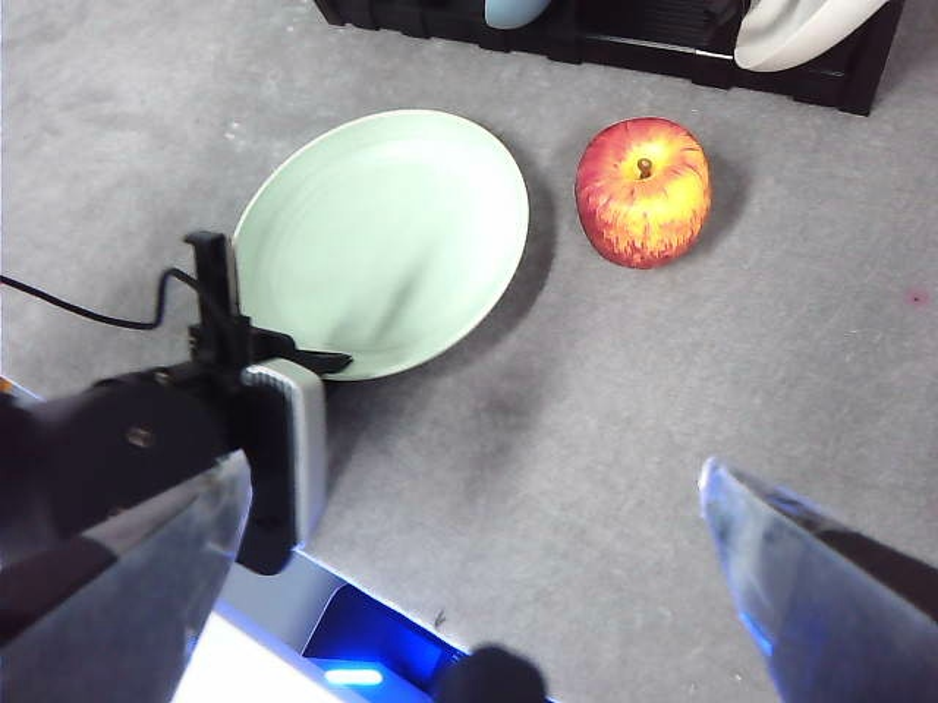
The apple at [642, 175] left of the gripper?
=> no
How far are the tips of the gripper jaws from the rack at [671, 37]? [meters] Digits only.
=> 0.372
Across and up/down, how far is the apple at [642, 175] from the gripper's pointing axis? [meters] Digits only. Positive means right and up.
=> [0.083, 0.033]
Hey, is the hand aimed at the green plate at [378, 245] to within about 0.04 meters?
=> no
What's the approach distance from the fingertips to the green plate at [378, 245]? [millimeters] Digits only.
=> 326
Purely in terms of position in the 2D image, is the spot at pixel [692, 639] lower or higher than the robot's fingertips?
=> lower
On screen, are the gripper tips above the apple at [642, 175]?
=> no
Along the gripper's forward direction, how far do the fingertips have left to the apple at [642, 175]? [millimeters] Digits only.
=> 232
